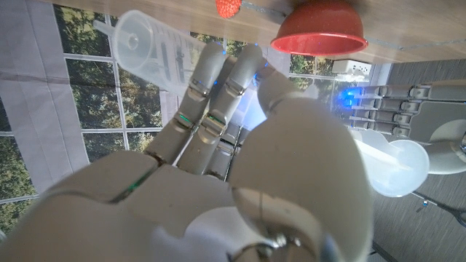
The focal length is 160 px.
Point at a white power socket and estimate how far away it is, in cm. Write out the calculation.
Pixel: (345, 66)
Edges: (333, 65), (370, 69)
Apparent span = sqrt((370 - 333)**2 + (69 - 65)**2) = 37 px
Actual span ~ 14.7 cm
Distance from the camera = focal length * actual span / apparent span = 160 * 14.7 / 37 = 63.6 cm
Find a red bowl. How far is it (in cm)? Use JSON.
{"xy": [321, 29], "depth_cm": 23.4}
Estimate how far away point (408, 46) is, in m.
0.421
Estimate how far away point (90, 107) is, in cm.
48.7
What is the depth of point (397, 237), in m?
1.477
